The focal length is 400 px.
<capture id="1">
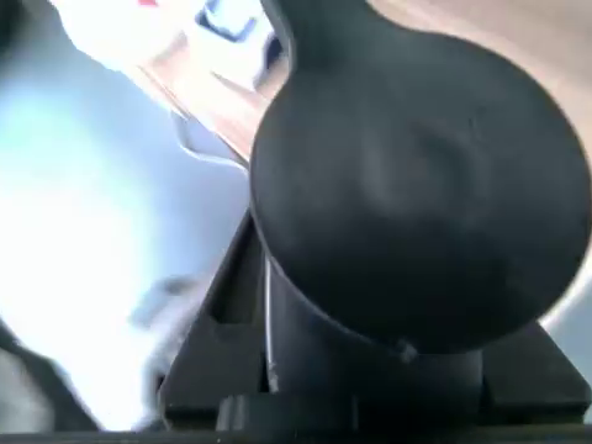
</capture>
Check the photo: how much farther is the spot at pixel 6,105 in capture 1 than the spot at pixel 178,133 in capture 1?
~0.30m
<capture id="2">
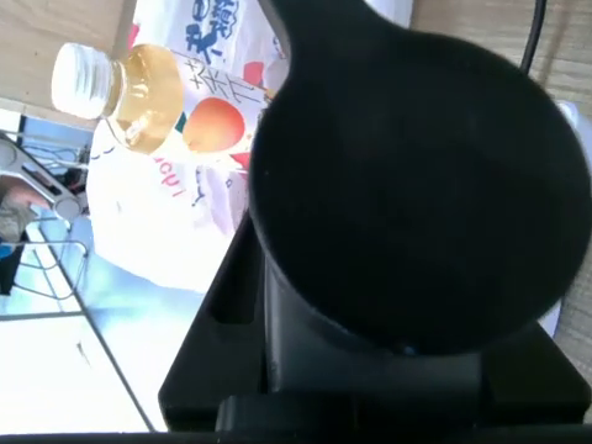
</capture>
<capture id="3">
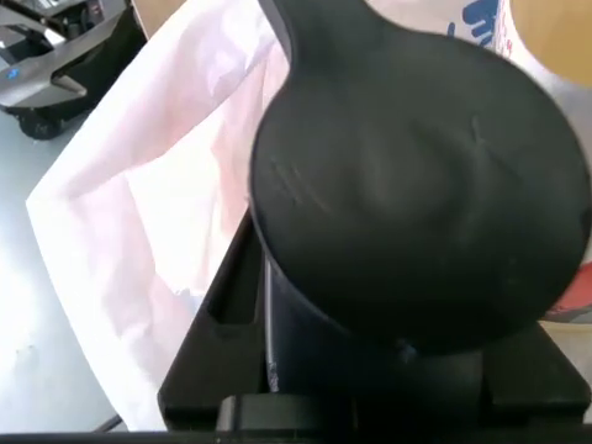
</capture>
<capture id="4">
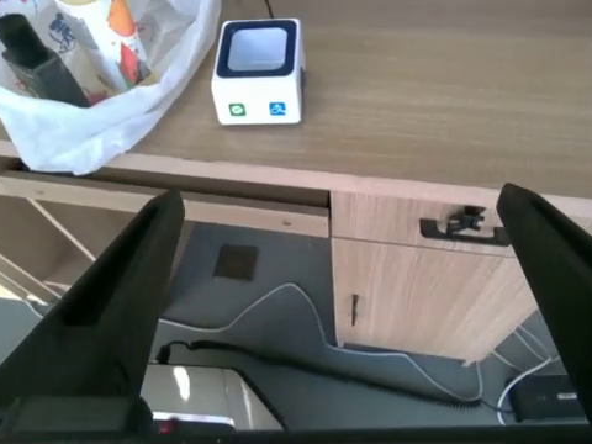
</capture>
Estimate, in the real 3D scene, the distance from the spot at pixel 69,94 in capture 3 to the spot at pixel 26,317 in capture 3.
~0.78m
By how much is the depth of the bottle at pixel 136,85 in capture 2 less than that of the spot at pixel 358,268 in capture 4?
0.33m
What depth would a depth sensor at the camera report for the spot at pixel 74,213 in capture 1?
~1.45m
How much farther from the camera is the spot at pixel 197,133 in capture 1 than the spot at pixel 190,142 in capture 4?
0.96m
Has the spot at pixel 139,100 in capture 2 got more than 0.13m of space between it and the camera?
yep
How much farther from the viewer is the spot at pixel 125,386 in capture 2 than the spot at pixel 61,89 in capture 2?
~2.06m
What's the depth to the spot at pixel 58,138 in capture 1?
~1.60m
